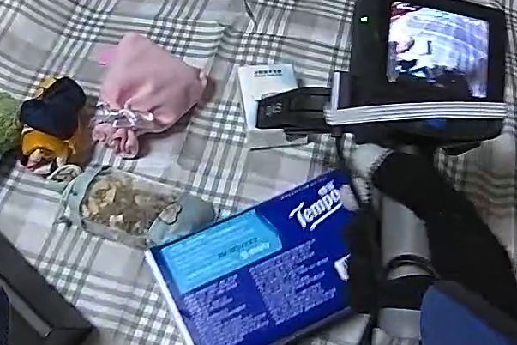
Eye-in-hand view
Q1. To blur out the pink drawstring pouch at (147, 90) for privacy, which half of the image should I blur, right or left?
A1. Left.

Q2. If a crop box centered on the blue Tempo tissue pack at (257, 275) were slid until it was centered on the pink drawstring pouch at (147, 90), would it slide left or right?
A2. Left.

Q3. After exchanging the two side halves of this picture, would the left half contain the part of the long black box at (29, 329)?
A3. No.

